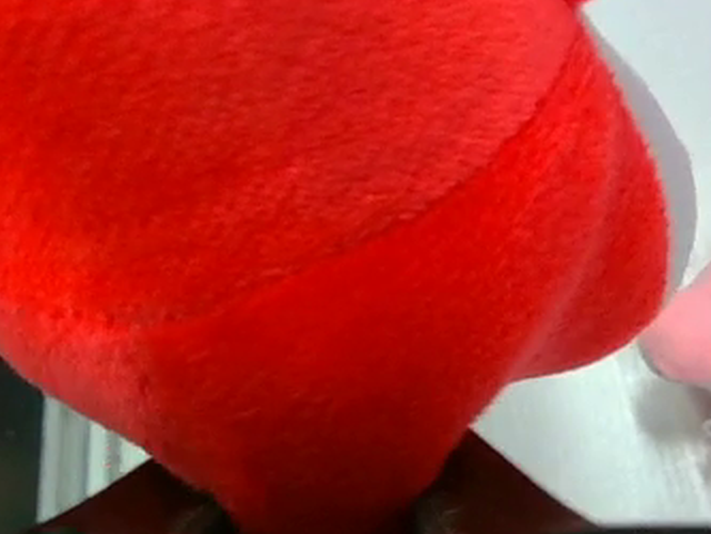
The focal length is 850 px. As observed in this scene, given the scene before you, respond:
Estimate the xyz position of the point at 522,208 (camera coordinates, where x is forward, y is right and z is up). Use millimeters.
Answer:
(77, 15, 5)

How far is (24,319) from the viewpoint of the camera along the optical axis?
0.080 metres

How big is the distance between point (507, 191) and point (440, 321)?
0.045ft

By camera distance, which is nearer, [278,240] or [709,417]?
[278,240]

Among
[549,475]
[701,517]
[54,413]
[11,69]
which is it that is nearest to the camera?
[11,69]

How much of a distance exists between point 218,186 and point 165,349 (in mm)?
16

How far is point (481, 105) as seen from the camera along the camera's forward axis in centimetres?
7.3

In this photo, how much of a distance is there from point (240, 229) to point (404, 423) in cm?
2.8

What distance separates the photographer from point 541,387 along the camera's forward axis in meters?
0.394

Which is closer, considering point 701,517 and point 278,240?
point 278,240

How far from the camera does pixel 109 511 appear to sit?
0.267 ft

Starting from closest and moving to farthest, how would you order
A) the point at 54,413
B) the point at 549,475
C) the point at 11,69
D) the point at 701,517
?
1. the point at 11,69
2. the point at 701,517
3. the point at 549,475
4. the point at 54,413

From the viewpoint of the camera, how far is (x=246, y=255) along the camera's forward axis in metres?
0.074

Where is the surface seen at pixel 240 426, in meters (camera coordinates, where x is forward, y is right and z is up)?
(0.083, -0.011, -0.016)

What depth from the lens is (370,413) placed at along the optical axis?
8.5 cm

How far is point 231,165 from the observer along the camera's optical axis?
72 mm

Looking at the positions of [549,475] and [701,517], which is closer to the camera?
[701,517]

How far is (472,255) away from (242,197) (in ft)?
0.071

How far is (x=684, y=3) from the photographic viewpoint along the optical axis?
45.3 centimetres

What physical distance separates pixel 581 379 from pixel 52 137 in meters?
0.352

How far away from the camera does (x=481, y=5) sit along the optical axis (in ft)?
0.230

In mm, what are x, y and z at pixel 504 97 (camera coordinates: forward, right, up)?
(73, 13, 15)

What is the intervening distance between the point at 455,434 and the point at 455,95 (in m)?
0.039
